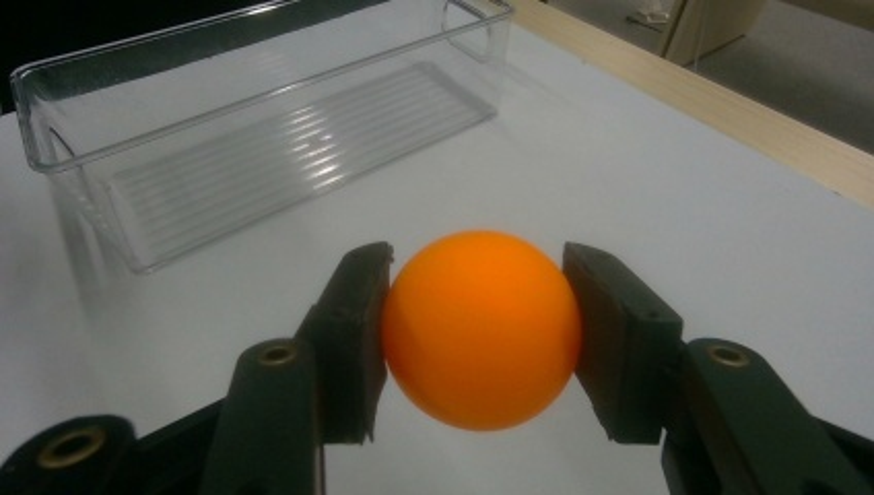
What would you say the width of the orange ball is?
4 centimeters.
